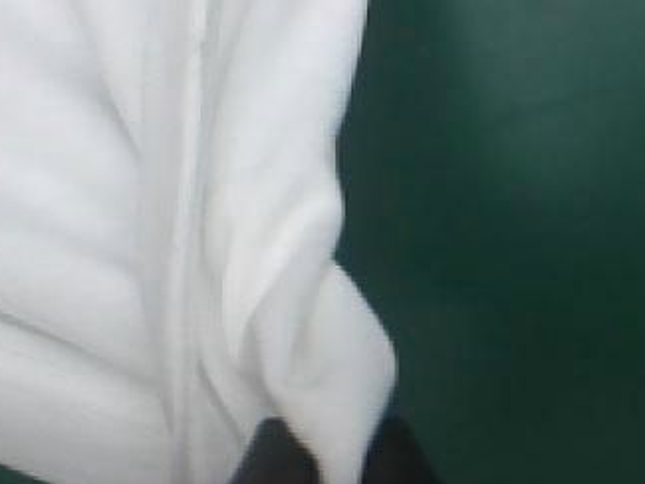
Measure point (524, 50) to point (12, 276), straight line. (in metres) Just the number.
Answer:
0.119
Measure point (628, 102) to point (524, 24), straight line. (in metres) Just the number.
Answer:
0.024
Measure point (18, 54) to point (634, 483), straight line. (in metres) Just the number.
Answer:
0.155
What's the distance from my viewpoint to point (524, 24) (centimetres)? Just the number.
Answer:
18.5
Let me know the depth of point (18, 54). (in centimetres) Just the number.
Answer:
21.2
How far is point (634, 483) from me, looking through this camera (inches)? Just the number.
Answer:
7.6
